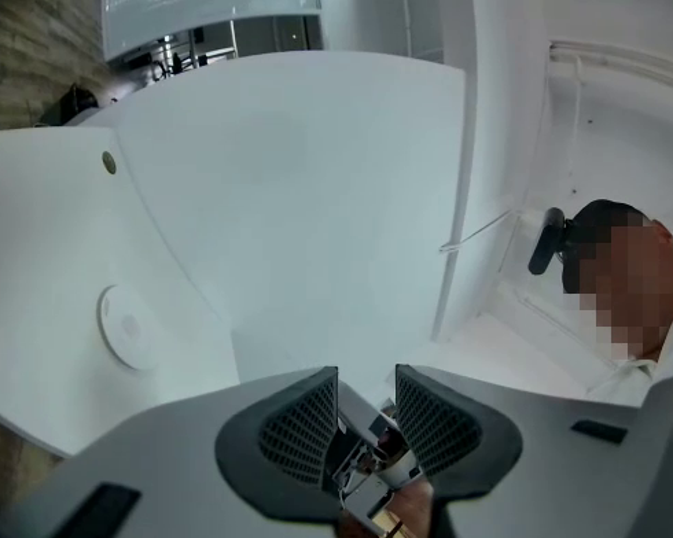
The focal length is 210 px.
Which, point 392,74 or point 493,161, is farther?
point 493,161

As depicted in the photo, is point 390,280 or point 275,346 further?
point 390,280

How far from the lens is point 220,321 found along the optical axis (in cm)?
82.0

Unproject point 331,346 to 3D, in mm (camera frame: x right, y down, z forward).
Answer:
(-37, 475, 1239)

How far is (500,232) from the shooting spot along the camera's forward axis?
1491 millimetres

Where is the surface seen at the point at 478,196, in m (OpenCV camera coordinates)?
(0.912, -0.474, 1.105)

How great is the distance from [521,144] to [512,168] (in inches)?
8.12

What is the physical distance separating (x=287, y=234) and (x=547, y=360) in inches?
118.96

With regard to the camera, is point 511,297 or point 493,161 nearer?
point 493,161

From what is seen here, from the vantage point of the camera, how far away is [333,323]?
113.9cm

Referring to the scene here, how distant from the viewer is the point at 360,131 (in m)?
0.674

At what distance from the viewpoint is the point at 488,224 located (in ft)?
4.353

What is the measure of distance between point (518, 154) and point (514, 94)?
0.488m

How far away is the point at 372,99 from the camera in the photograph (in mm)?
622

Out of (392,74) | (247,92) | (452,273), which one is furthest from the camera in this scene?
(452,273)

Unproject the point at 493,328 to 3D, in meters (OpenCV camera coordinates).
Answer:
(1.912, 0.770, 2.068)

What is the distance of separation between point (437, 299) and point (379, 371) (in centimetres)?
84.2

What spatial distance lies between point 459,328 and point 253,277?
2.326 m

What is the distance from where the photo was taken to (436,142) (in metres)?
0.821

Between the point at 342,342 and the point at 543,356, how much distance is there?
2490 millimetres

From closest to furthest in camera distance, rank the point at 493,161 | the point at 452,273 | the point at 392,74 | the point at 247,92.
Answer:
the point at 247,92 < the point at 392,74 < the point at 493,161 < the point at 452,273

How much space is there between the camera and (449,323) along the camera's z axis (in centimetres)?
187.5

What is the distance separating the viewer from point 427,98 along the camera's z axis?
684 millimetres
